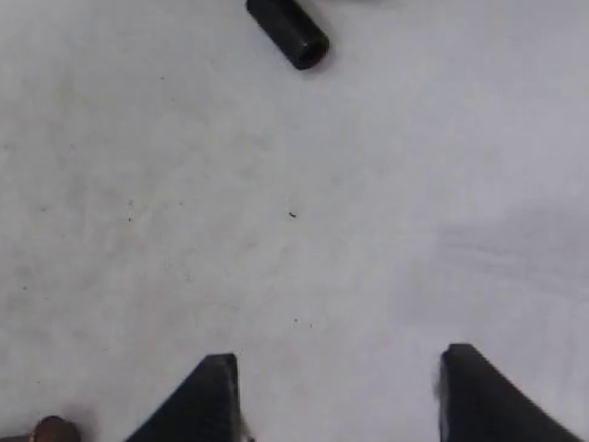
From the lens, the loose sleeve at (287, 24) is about 0.250 m away.
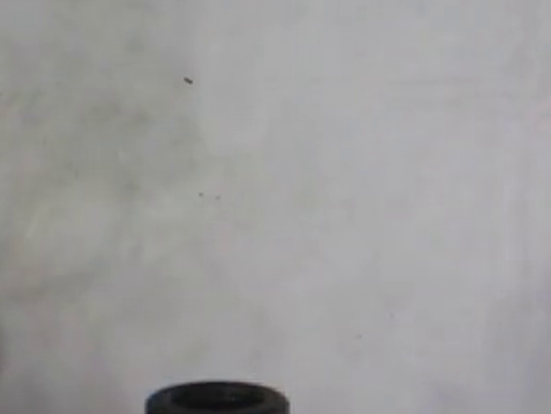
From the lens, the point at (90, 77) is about 0.331 m away.
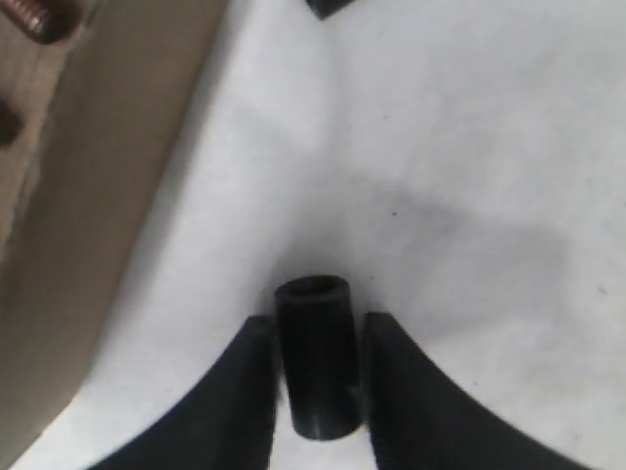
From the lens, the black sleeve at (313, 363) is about 0.107 m away.
